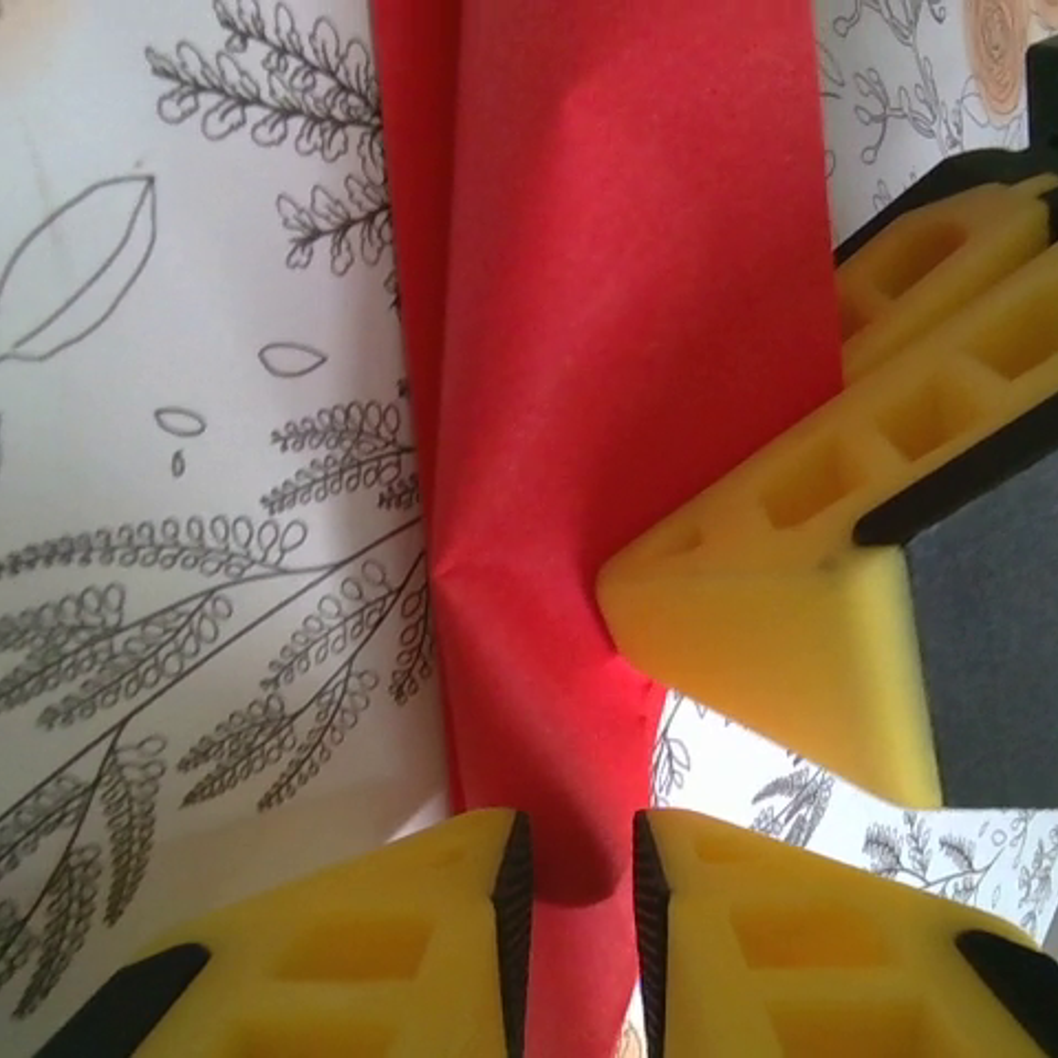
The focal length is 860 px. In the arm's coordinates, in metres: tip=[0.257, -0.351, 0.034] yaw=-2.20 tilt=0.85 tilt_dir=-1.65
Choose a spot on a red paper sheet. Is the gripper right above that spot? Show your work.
Red paper sheet: pixel (607, 164)
Where the gripper would land: (546, 829)
Gap right in the image: about -0.005 m, ignoring height (the point only appears right of the landing spot because of the viewpoint)
Gap up in the image: about 0.069 m
Image right, in the arm's axes = (cos(yaw), sin(yaw)) = (cos(-2.20), sin(-2.20)) = (-0.589, -0.808)
Image up, in the arm's axes = (-sin(yaw), cos(yaw)) = (0.808, -0.589)
Move = gap right * image right + gap up * image up = -0.005 * (-0.589, -0.808) + 0.069 * (0.808, -0.589) = (0.059, -0.037) m
Target = tip + move = (0.257, -0.351) + (0.059, -0.037) = (0.316, -0.388) m
Distance to move = sqrt(0.059^2 + (-0.037)^2) = 0.070 m
Lined up (within 0.02 m)? 0.070 >= 0.02, so no
